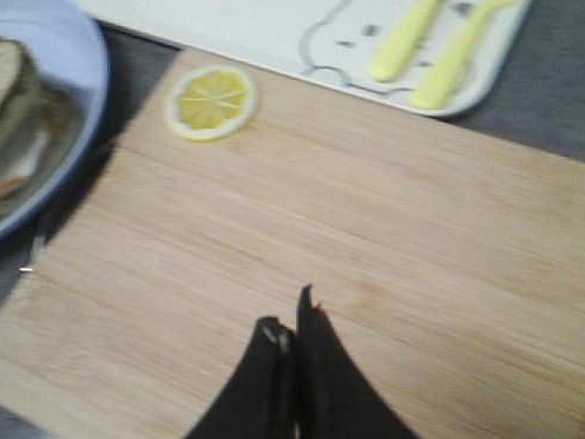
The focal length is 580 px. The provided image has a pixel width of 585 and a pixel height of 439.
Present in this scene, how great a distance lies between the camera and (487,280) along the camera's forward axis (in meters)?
0.298

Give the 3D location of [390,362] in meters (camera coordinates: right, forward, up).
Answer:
(0.048, 0.288, -0.070)

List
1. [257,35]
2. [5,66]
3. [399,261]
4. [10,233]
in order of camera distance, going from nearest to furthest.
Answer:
[399,261], [5,66], [10,233], [257,35]

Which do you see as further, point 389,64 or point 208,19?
point 208,19

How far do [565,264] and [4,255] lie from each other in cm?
31.7

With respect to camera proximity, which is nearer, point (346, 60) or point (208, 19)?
point (346, 60)

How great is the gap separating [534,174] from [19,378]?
0.969ft

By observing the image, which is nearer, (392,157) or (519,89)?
(392,157)

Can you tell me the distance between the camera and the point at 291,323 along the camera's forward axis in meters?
0.291

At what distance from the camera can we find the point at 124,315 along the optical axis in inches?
12.42

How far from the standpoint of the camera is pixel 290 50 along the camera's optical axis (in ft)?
1.287

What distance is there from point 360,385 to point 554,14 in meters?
0.371

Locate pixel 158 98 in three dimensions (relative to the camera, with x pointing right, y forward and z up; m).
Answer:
(-0.087, 0.372, 0.078)

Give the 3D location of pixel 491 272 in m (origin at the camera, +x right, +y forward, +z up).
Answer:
(0.101, 0.300, -0.027)

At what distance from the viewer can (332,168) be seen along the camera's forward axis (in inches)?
13.23

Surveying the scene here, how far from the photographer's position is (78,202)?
0.357m

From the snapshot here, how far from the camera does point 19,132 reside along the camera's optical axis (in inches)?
13.24

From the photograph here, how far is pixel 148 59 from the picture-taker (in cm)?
40.9

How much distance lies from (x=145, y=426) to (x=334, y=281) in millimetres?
119

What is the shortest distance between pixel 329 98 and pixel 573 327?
0.183 meters

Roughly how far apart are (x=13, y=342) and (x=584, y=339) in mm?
291

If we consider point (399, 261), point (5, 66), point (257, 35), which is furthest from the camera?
point (257, 35)

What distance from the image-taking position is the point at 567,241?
0.987ft
